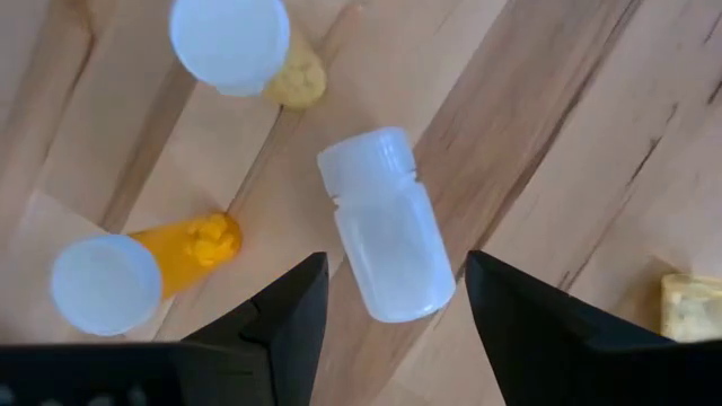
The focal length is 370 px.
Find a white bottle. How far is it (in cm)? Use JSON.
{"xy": [388, 226], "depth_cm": 10.4}
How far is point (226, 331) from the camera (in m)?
0.061
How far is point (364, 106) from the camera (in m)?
0.141
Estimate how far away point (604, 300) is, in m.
0.142
